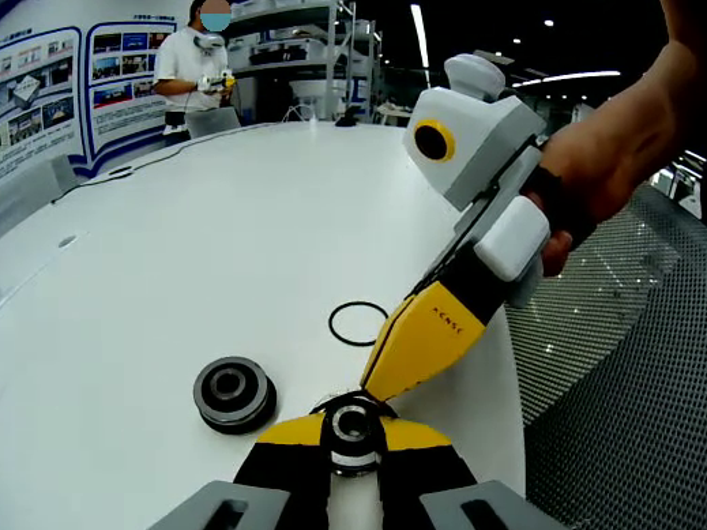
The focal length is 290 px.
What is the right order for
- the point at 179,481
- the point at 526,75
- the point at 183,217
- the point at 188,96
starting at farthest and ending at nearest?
the point at 526,75 → the point at 188,96 → the point at 183,217 → the point at 179,481

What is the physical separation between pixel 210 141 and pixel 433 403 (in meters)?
1.246

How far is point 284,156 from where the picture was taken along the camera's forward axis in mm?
663

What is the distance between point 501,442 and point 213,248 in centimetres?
30.0

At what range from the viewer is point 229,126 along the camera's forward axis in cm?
142.8

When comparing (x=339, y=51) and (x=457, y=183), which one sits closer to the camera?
(x=457, y=183)

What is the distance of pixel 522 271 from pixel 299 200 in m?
0.345

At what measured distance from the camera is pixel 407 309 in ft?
0.323

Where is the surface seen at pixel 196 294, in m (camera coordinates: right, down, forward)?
(-0.130, 0.023, 0.214)

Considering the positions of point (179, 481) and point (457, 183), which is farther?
point (457, 183)

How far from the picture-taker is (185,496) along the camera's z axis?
3.40 inches

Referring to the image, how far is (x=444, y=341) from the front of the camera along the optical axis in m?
0.092

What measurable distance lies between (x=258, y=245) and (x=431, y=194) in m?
0.298

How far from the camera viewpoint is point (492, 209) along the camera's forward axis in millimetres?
106

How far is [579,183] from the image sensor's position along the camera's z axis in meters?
0.120

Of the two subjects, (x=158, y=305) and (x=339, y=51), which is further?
(x=339, y=51)

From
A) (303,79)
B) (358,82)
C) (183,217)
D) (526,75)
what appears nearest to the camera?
(183,217)

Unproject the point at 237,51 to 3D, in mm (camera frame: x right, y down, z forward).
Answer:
(-1037, -1980, 1947)

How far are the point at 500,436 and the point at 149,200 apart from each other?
1.884 feet

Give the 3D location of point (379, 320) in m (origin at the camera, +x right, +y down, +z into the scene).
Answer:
(0.018, 0.040, 0.202)

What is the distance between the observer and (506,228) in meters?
0.092

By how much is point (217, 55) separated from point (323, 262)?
1.579 metres

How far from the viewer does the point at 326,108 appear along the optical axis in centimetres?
223.8
